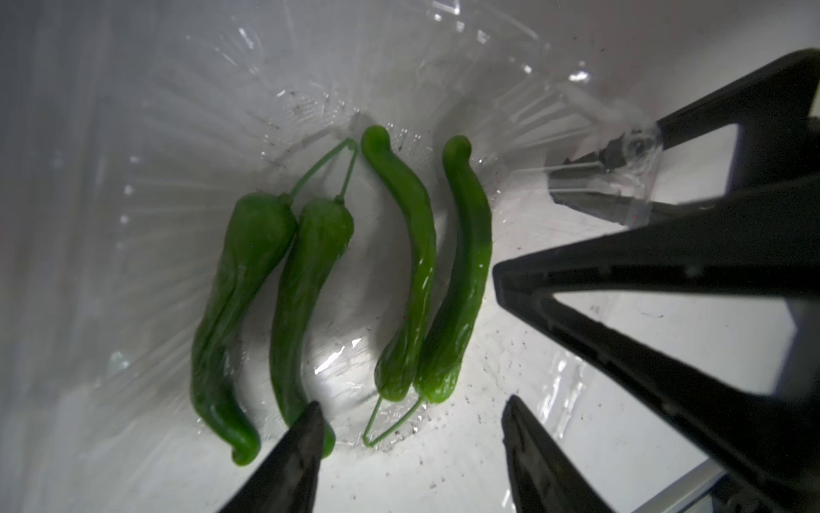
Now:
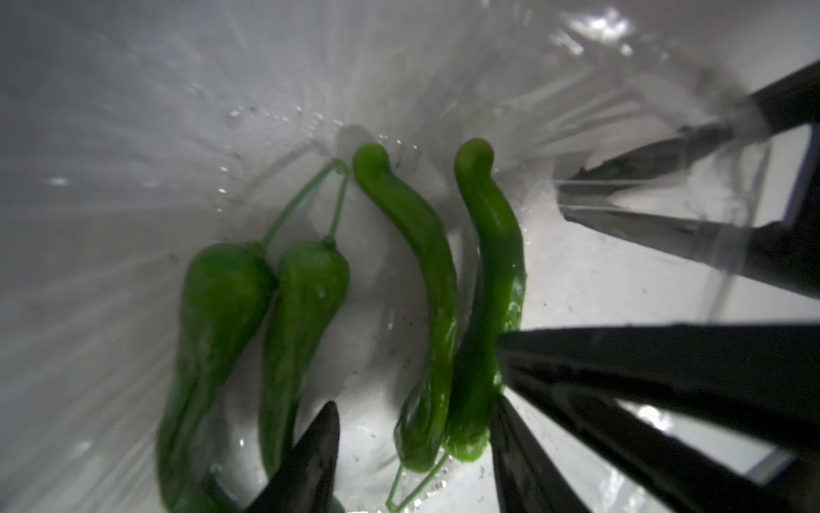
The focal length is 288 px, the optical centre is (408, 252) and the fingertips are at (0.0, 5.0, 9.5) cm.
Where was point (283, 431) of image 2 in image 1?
[295, 341]
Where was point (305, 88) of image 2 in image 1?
[333, 79]
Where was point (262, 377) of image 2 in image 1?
[278, 302]
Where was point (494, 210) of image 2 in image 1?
[473, 187]
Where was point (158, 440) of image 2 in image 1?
[197, 337]
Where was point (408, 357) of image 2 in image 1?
[392, 308]
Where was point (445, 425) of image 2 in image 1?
[418, 362]
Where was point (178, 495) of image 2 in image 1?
[205, 386]
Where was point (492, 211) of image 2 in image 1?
[472, 188]
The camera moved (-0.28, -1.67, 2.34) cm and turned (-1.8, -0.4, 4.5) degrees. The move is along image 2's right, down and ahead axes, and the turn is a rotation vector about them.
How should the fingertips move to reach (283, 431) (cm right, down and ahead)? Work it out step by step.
Same point in image 1: (295, 341)
Lens distortion: small
Corrected for the turn = (295, 341) rotated by (1.8, 0.4, -4.5) degrees = (305, 339)
Shift in y = 339 - 431 = -92 px
Pixels from centre = 339 - 252 = 87 px
Depth = (focal length * move down - pixels from centre * move ahead) / shift = (288 * (-1.67) - 87 * 2.34) / (-92) = (-480.96 - 203.58) / (-92) = -684.54 / (-92) = 7.4 cm
Right of the camera: about -3.3 cm
Down from the camera: about 4.4 cm
From the fingertips = (right, down, depth) - fingertips = (-3.3, 4.4, 7.4) - (0.0, 5.0, 9.5) = (-3.3, -0.6, -2.1) cm
If I closed now, would that point be between the fingertips? maybe
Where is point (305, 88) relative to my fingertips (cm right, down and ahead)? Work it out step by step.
Same point in image 1: (333, 79)
Lens distortion: small
Corrected for the turn = (333, 79) rotated by (1.8, 0.4, -4.5) degrees = (320, 73)
Shift in x = 320 - 305 = 15 px
Pixels from centre = 320 - 408 = -88 px
Depth = (focal length * move right - pixels from centre * move ahead) / shift = (288 * (-0.28) - (-88) * 2.34) / 15 = (-80.64 - (-205.92)) / 15 = 125.28 / 15 = 8.4 cm
Right of the camera: about -3.0 cm
Down from the camera: about -4.4 cm
From the fingertips = (right, down, depth) - fingertips = (-3.0, -4.4, 8.4) - (0.0, 5.0, 9.5) = (-3.0, -9.4, -1.1) cm
If I closed now, would that point be between the fingertips? no
